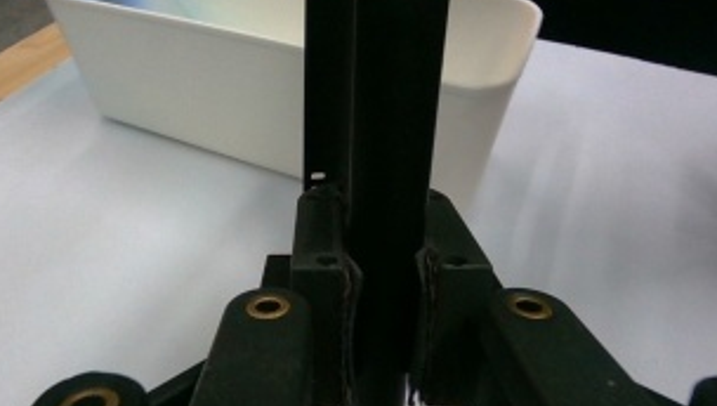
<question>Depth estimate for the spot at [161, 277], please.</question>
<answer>~0.261 metres</answer>
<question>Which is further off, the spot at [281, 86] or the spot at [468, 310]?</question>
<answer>the spot at [281, 86]</answer>
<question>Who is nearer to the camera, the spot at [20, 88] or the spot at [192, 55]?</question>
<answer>the spot at [192, 55]</answer>
